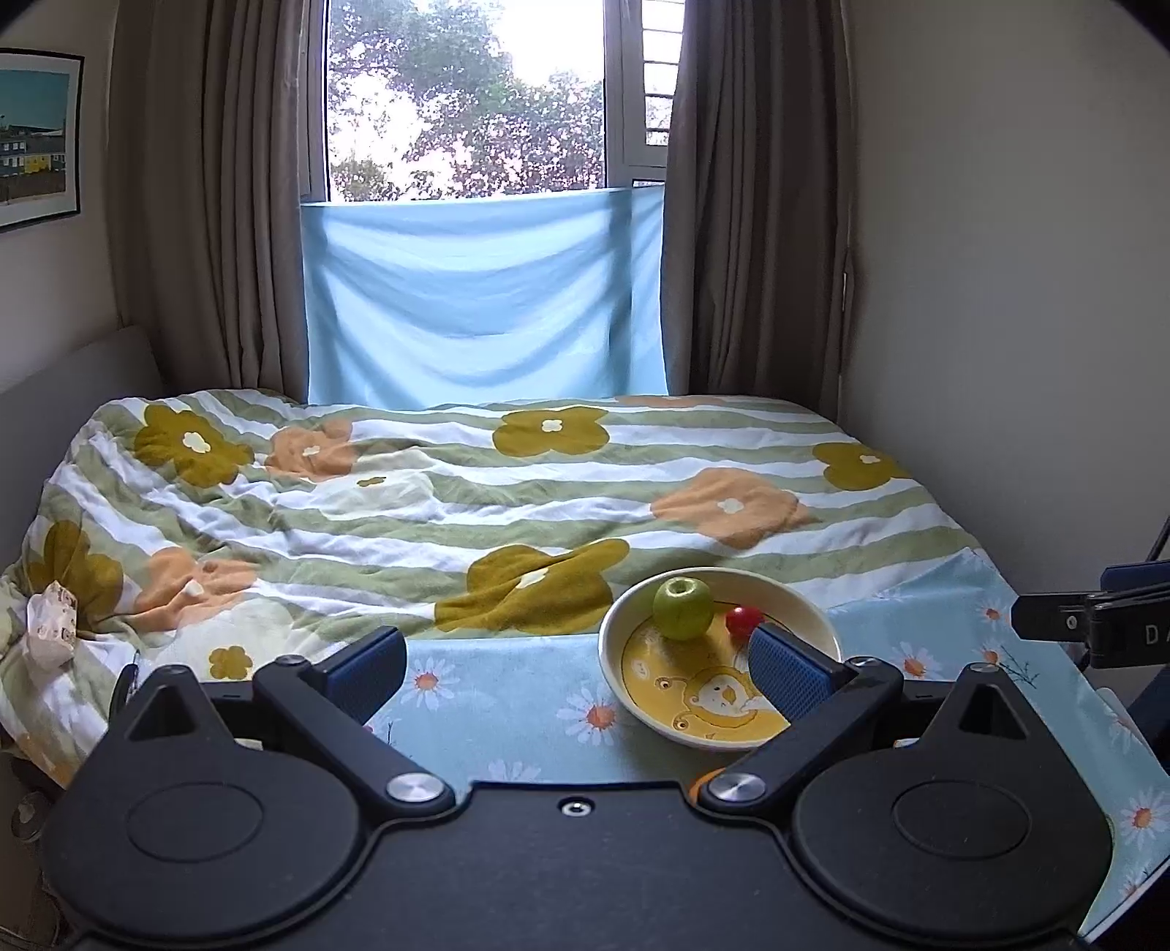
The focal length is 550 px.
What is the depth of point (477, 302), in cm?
154.3
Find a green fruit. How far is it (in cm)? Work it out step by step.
Pixel: (684, 606)
Opposite edges: (683, 576), (683, 640)
Size in pixels = 640 - 576 = 64 px
Actual size: about 5.4 cm
Distance = focal length * actual size / size in pixels = 550 * 5.4 / 64 = 46.4 cm
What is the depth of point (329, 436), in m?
1.24
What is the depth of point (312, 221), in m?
1.33
